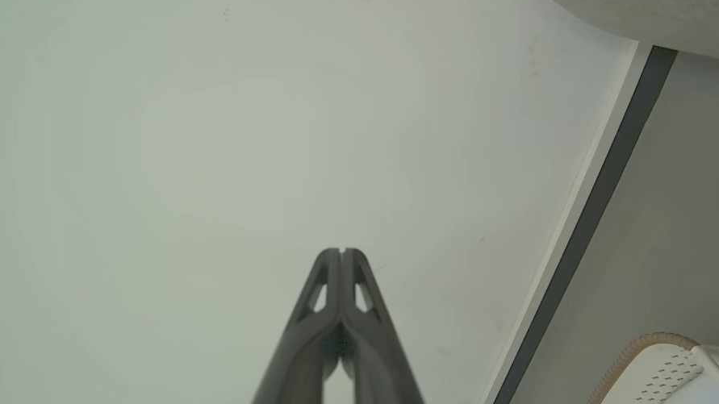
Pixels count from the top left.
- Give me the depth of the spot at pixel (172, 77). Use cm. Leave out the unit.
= 52.6
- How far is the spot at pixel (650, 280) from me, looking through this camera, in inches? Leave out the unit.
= 22.5
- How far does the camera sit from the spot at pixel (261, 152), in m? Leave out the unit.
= 0.579
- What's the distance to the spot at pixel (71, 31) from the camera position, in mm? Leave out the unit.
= 490
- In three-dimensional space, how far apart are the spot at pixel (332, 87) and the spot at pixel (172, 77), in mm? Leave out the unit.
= 214
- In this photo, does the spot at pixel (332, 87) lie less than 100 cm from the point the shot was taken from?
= Yep
